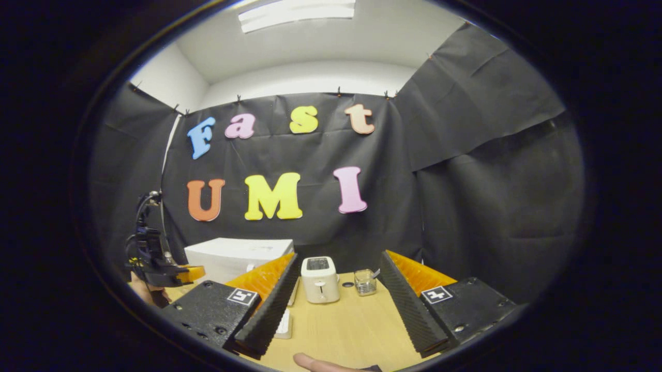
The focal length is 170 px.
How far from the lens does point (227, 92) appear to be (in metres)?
1.030

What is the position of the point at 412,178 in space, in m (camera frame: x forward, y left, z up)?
(1.003, -0.528, 0.084)

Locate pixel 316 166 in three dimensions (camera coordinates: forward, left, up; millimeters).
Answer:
(1000, 97, 164)

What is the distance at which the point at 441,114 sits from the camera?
0.677 meters

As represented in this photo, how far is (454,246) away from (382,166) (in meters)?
0.704

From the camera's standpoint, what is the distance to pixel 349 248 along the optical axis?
0.911 metres

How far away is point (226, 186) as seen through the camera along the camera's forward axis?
0.909 meters

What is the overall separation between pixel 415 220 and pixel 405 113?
0.859 m

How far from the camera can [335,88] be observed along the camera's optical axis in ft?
4.034

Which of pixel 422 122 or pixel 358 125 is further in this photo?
pixel 358 125

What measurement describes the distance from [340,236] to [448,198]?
0.651 metres

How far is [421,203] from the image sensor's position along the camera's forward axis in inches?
37.64

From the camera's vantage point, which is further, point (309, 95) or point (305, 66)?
point (305, 66)

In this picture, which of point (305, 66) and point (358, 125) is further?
point (305, 66)

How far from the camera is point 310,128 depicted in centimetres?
104.2

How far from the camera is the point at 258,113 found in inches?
40.16

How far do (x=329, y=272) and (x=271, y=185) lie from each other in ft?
2.203

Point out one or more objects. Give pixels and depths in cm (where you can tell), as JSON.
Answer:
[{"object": "small clear container", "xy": [364, 281]}, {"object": "toaster", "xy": [321, 279], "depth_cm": 50.0}]
